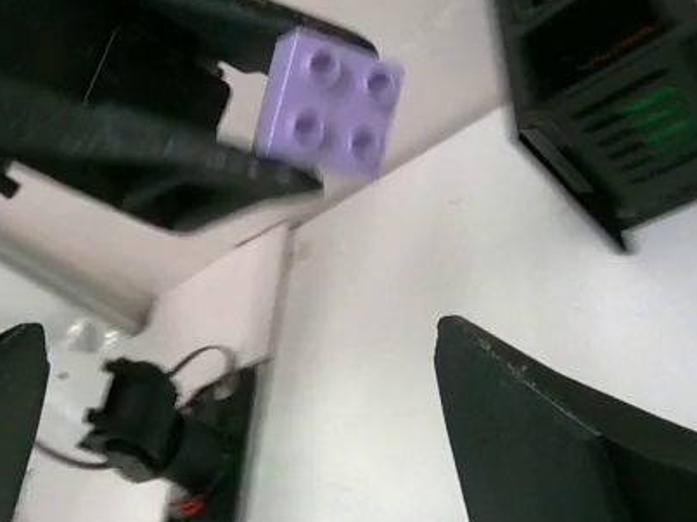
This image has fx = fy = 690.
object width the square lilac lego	1.3 inches.
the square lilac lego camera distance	7.0 inches.
